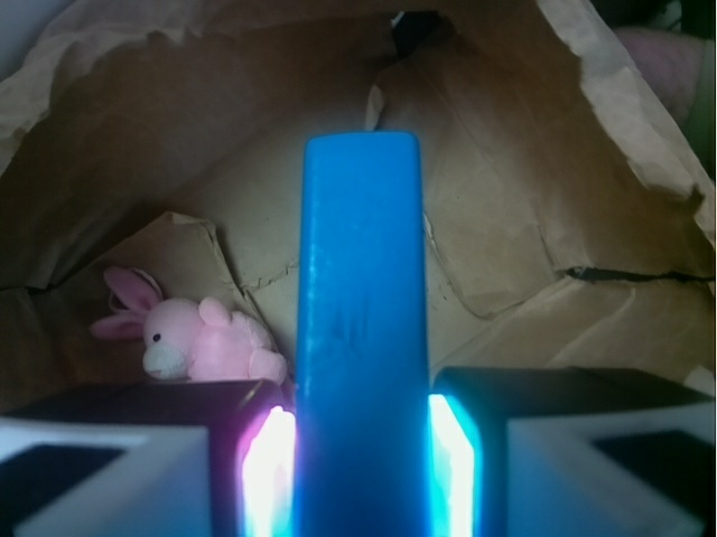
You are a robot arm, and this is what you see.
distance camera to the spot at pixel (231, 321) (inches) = 7.2
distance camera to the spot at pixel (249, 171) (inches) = 8.3
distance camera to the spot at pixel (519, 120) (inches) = 7.5
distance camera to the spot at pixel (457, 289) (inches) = 8.5
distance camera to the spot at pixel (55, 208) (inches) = 6.3
